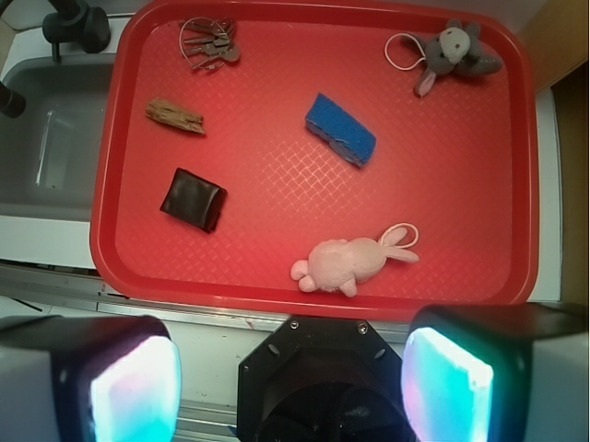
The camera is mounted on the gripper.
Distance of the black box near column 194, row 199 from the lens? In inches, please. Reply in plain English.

The distance from the camera to the black box near column 194, row 199 is 10.5 inches.

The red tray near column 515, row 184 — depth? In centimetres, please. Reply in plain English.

The red tray near column 515, row 184 is at a depth of 27.7 centimetres.

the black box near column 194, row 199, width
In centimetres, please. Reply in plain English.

The breadth of the black box near column 194, row 199 is about 4.9 centimetres.

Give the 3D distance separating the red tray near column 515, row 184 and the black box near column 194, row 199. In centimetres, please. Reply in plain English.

From the red tray near column 515, row 184 to the black box near column 194, row 199 it is 30.2 centimetres.

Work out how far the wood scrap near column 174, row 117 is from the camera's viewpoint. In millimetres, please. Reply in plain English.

The wood scrap near column 174, row 117 appears at a camera distance of 281 millimetres.

